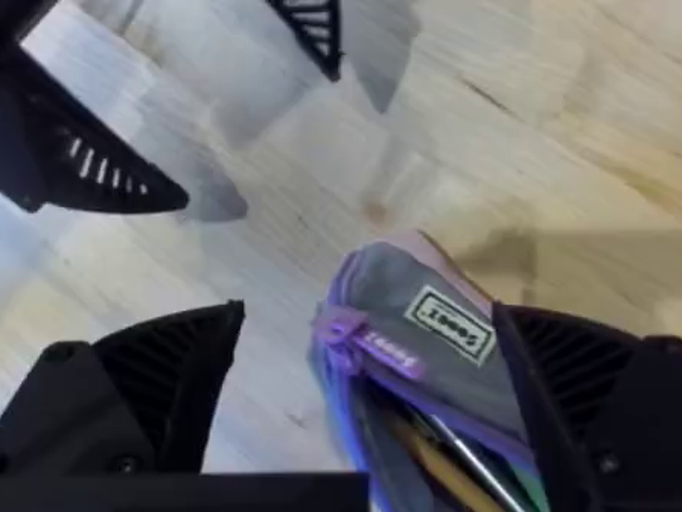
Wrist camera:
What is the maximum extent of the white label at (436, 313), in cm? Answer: Physically, the white label at (436, 313) is about 3.9cm in length.
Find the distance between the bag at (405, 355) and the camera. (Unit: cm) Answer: The camera is separated from the bag at (405, 355) by 22.3cm.
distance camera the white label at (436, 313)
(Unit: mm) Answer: Along the camera's viewing axis, the white label at (436, 313) is 244mm out.
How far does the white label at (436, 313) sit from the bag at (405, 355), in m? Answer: The Euclidean distance from the bag at (405, 355) to the white label at (436, 313) measures 0.030m.
